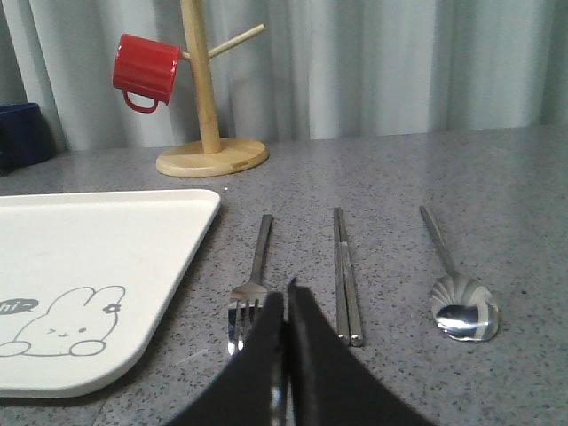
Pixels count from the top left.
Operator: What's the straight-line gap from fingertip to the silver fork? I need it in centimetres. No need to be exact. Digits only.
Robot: 16
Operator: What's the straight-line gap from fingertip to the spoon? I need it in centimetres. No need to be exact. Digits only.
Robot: 17
